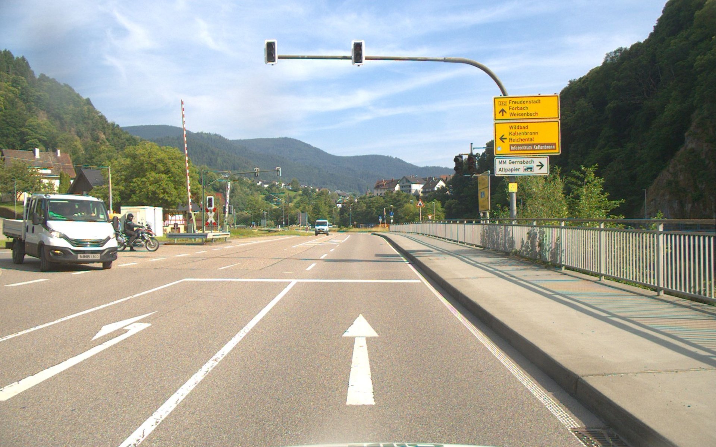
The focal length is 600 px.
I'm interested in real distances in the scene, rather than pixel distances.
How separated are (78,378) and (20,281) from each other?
11.4m

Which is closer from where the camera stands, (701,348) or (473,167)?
(701,348)

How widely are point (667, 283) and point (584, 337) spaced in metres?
3.68

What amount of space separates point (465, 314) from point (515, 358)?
3.21 metres

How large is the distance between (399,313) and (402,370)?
3851 mm

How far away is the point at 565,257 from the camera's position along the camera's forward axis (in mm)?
14615

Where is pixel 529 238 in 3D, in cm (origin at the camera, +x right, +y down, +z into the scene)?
(486, 51, 1761)

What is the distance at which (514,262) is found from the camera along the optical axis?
17795 mm

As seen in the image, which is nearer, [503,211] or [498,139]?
[498,139]

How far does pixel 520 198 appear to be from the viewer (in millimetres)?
22264

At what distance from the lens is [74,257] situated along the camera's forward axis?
17.4 metres

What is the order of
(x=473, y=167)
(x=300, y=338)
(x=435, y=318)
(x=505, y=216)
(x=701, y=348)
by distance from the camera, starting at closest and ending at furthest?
(x=701, y=348) → (x=300, y=338) → (x=435, y=318) → (x=473, y=167) → (x=505, y=216)

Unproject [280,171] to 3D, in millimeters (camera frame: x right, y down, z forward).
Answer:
(-7718, -4341, 56091)

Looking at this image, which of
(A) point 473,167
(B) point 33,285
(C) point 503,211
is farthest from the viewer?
(C) point 503,211

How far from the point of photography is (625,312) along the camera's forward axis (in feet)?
27.9

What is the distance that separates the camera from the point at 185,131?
129ft

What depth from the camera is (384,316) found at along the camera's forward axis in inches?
384

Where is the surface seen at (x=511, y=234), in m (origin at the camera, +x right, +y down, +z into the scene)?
(4.89, 0.46, 20.00)

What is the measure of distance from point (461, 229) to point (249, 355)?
2408cm

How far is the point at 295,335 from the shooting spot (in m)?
8.26

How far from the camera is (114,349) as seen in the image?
7.27 meters

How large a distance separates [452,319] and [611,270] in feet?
13.9

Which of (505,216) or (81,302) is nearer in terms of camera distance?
(81,302)
